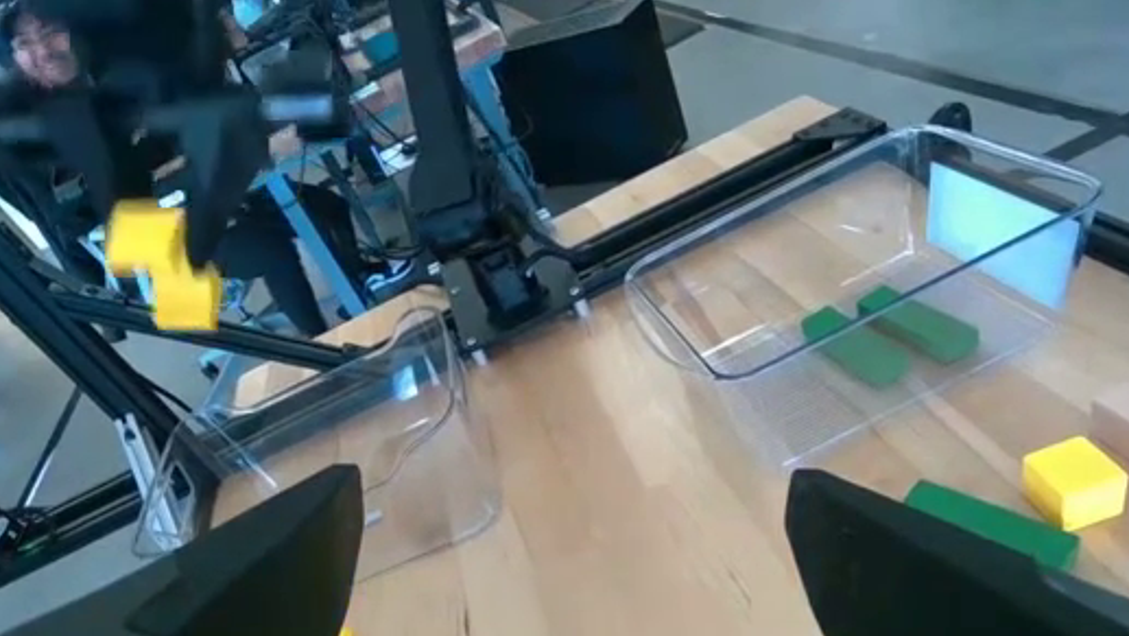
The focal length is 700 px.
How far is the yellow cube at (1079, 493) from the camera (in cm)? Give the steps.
Real size ≈ 4.0 cm
Edge pixels: (1061, 442), (1090, 522)
Apparent size = √((1090 − 1061)² + (522 − 442)²) = 85 px
Distance = focal length × real size ÷ apparent size = 700 × 4.0 ÷ 85 = 32.9 cm
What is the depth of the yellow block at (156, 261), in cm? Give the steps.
Real size ≈ 6.6 cm
Edge pixels: (122, 201), (195, 328)
Apparent size = √((195 − 122)² + (328 − 201)²) = 146 px
Distance = focal length × real size ÷ apparent size = 700 × 6.6 ÷ 146 = 31.6 cm
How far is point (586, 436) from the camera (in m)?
0.532
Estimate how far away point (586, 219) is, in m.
0.767
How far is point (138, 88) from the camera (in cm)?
32.6
